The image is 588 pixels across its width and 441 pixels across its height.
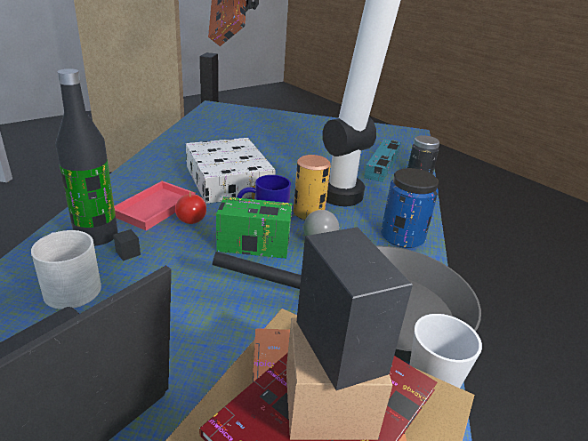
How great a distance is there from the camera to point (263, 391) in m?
0.431

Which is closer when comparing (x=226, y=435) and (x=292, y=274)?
(x=226, y=435)

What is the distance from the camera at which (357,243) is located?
0.359 m

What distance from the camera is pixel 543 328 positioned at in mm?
1946

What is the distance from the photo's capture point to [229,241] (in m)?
0.821

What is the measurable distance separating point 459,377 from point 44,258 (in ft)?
1.983

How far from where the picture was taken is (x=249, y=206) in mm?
822

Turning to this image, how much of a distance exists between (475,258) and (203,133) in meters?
1.619

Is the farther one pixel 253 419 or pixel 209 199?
pixel 209 199

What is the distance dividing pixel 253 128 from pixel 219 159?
1.249 ft

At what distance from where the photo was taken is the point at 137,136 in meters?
2.680

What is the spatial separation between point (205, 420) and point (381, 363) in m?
0.194

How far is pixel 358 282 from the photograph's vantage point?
0.318m

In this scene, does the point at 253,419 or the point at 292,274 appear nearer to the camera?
the point at 253,419

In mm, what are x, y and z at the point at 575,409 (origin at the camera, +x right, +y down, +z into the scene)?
(960, 644, 1615)

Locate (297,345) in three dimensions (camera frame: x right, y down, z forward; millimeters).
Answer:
(3, 104, 389)

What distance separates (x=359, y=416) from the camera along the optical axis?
38.1 cm
